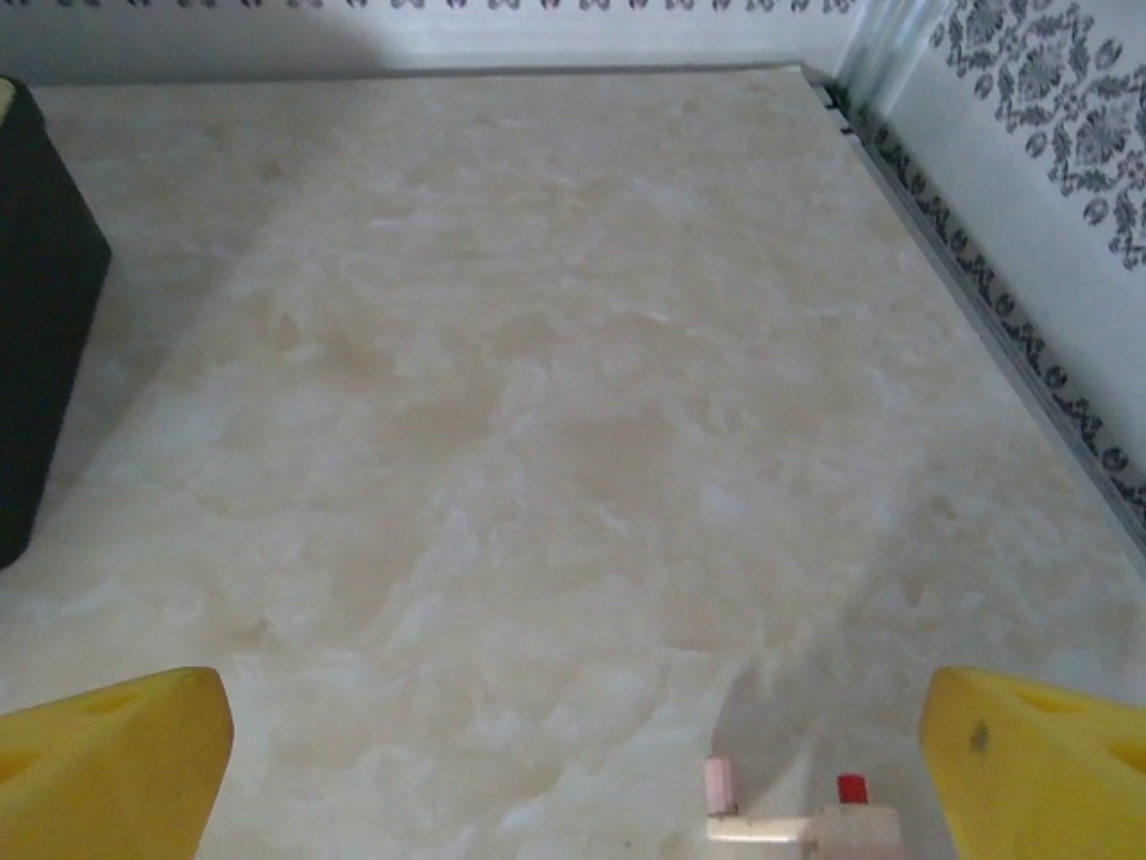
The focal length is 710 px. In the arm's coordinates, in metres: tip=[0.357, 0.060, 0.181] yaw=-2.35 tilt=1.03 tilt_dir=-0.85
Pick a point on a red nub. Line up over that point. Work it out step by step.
Red nub: at (849, 783)
Going straight down, the gripper lands at: (521, 819)
Offset right in the picture ~ 0.106 m
Offset up in the picture ~ 0.008 m
Picture right, in the arm's axes = (cos(yaw), sin(yaw)) = (cos(-2.35), sin(-2.35)) = (-0.703, -0.711)
Picture up, in the arm's axes = (-sin(yaw), cos(yaw)) = (0.711, -0.703)
Move = offset right * picture right + offset up * picture up = 0.106 * (-0.703, -0.711) + 0.008 * (0.711, -0.703) = (-0.069, -0.081) m
Goal = tip + move = (0.357, 0.060) + (-0.069, -0.081) = (0.288, -0.021) m
Length of the move = sqrt((-0.069)**2 + (-0.081)**2) = 0.106 m
Lined up before moving (within 0.02 m)? 0.106 >= 0.02, so no
